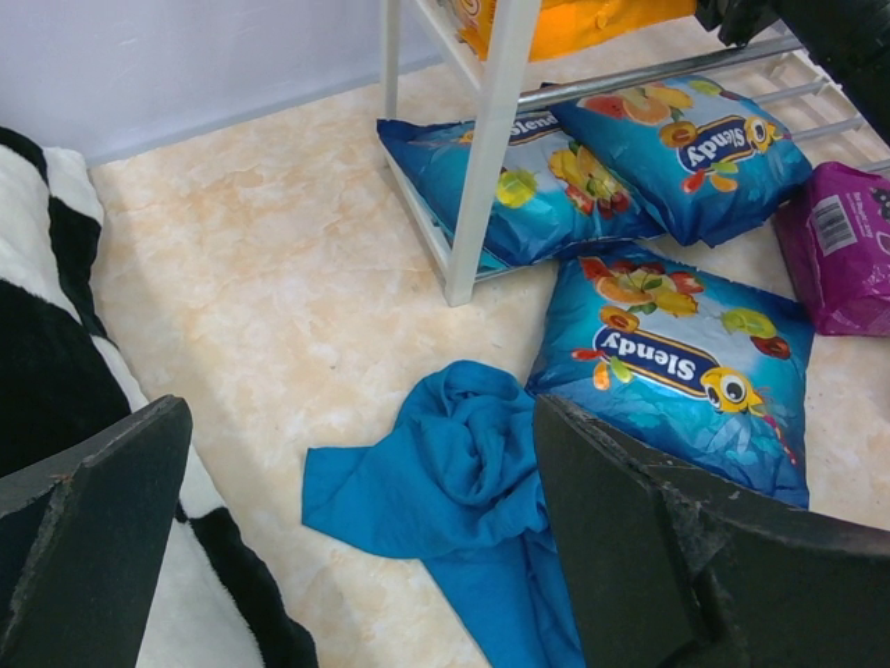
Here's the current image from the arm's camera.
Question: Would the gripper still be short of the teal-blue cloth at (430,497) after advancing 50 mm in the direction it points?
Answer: Yes.

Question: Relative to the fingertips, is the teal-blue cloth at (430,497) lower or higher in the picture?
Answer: Lower.

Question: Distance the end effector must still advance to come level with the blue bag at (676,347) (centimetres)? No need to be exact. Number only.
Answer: 18

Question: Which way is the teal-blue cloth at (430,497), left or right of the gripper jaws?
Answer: right

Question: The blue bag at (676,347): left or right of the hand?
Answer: right

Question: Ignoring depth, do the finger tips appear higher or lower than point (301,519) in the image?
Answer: Higher.

